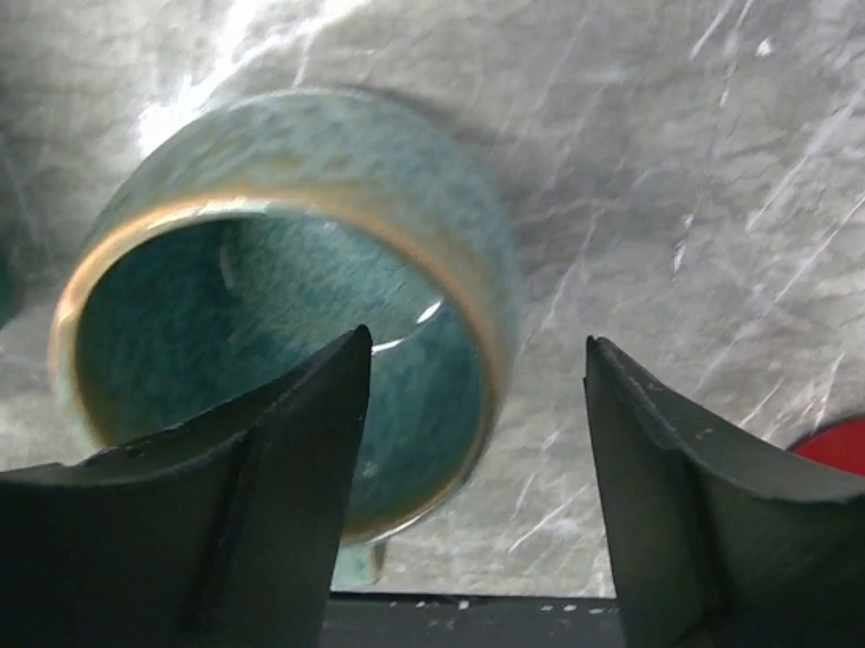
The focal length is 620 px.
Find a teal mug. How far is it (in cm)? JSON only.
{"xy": [302, 216], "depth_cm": 11.1}
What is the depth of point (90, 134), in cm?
18.3
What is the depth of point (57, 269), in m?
0.201
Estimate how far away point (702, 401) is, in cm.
24.6
